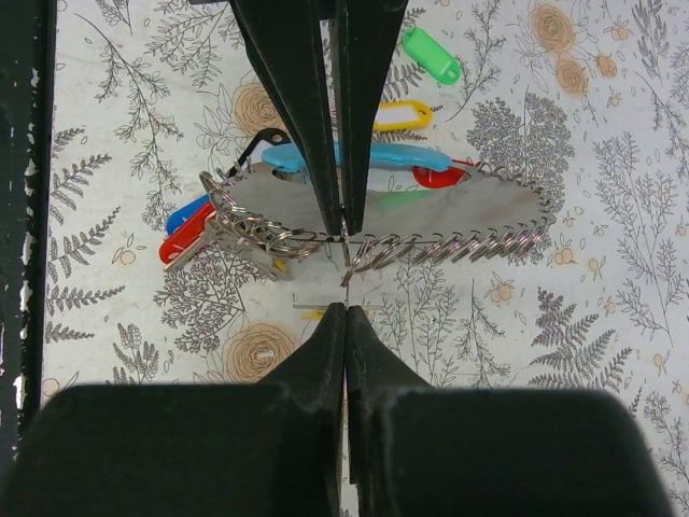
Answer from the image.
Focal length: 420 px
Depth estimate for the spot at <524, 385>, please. around 10.9in
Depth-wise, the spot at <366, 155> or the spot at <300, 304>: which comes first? the spot at <366, 155>
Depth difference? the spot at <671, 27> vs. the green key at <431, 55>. around 2.9in
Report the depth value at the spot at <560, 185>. around 12.0in
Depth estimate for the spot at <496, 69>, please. around 11.9in
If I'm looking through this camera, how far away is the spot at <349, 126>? around 4.8in
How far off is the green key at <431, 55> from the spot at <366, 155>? around 7.7in
